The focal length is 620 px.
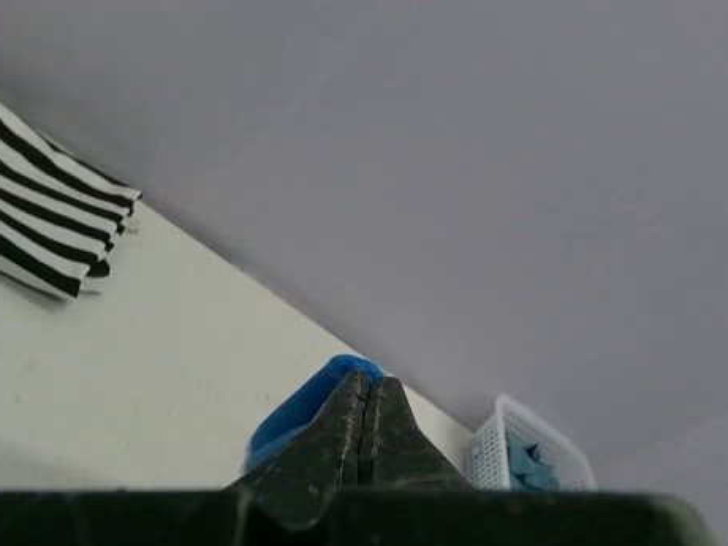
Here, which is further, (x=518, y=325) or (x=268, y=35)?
(x=518, y=325)

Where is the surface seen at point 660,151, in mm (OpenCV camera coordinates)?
(341, -140, 706)

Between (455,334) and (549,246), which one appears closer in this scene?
(549,246)

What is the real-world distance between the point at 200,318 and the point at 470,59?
432 millimetres

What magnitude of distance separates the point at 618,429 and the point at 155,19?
2.991 feet

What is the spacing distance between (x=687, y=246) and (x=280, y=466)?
0.82m

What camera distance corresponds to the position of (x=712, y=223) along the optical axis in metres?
0.76

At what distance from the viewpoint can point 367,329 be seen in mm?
931

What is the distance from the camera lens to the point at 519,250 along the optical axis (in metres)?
0.81

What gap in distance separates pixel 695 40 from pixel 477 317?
438 millimetres

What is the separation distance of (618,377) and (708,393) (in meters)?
0.15

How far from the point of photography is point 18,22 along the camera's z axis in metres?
0.69

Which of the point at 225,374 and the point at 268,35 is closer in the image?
the point at 268,35

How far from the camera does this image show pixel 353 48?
0.67m

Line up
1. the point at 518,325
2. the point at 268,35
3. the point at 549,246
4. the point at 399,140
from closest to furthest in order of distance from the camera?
the point at 268,35 < the point at 399,140 < the point at 549,246 < the point at 518,325

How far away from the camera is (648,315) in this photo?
86.0 centimetres

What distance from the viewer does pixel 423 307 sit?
89.3 cm

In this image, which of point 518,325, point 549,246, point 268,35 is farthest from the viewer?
point 518,325

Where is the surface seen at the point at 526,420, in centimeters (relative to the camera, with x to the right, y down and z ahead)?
(26.6, 24.1, 99.2)

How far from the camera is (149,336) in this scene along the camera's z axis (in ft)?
2.29

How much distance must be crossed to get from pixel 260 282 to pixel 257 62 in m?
0.31

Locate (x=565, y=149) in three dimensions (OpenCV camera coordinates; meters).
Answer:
(0.234, -0.142, 0.720)

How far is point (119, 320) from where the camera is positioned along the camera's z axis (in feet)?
2.24
